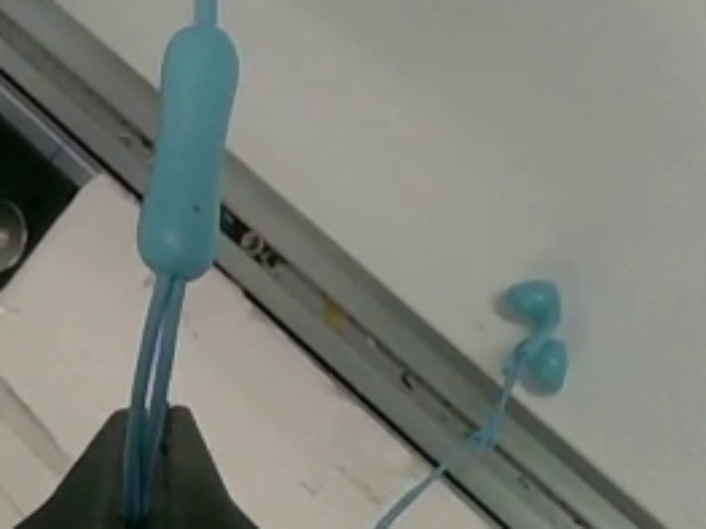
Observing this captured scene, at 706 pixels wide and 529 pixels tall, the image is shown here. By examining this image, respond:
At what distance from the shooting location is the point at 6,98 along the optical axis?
424 millimetres

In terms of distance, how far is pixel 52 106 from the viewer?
1.380 feet

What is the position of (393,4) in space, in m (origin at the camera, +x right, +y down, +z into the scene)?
(0.013, -0.092, 0.386)

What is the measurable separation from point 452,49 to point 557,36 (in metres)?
0.034

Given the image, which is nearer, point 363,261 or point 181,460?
point 181,460

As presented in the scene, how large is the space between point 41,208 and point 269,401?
123 millimetres

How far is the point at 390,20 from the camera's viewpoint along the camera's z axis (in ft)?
1.263

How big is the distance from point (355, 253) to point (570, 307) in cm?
7.4

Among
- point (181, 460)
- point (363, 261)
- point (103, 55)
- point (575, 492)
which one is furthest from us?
point (103, 55)

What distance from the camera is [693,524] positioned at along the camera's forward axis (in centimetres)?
33.1

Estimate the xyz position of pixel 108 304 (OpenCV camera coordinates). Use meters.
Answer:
(-0.092, 0.015, 0.393)

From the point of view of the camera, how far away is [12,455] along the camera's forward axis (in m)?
0.396

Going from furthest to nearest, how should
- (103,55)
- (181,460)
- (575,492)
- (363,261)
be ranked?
(103,55)
(363,261)
(575,492)
(181,460)

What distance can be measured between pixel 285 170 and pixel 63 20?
12.0 cm

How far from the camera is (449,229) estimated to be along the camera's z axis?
366 millimetres

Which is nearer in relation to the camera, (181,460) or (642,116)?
(181,460)

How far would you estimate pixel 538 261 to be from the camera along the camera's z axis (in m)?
0.357

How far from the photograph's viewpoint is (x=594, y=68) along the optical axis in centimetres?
36.3

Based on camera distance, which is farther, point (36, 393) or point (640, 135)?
point (36, 393)

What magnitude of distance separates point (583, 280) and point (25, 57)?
0.238 meters

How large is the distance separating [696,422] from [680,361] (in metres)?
0.019

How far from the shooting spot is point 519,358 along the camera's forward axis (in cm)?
35.2

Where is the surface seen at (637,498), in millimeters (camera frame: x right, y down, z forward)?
(85, 71, 336)
